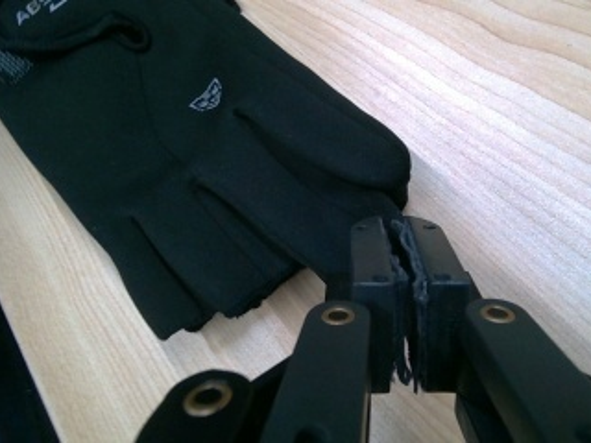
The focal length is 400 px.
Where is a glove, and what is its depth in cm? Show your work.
Pixel: (215, 163)
Endpoints: (68, 203), (279, 50)
Span in pixels = √((279 − 68)² + (203 − 50)²) = 261 px
Actual span ≈ 10.4 cm
Distance = focal length × actual span ÷ span in pixels = 400 × 10.4 ÷ 261 = 15.9 cm
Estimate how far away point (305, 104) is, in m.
0.154
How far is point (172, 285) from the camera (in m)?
0.131
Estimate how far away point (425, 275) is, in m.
0.079
